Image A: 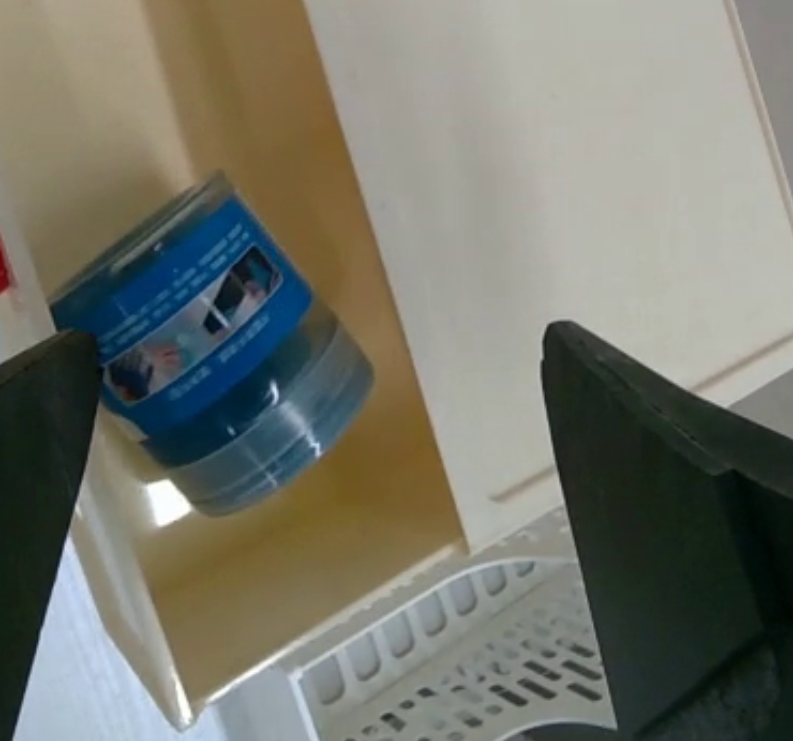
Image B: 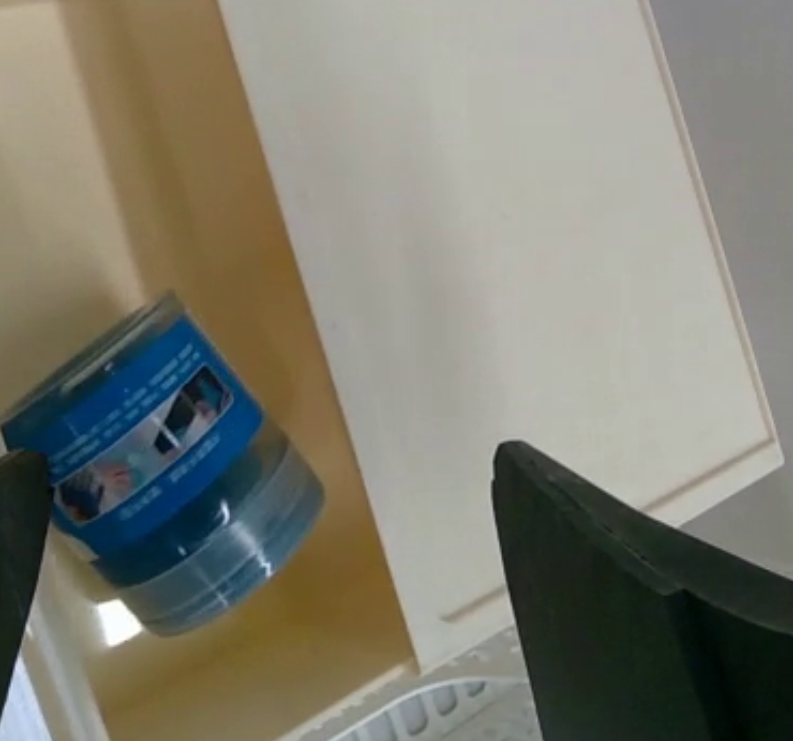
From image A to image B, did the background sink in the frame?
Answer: Yes.
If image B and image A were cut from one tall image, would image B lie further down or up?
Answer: Up.
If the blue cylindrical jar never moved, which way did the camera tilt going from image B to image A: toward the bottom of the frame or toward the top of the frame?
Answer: Toward the bottom of the frame.
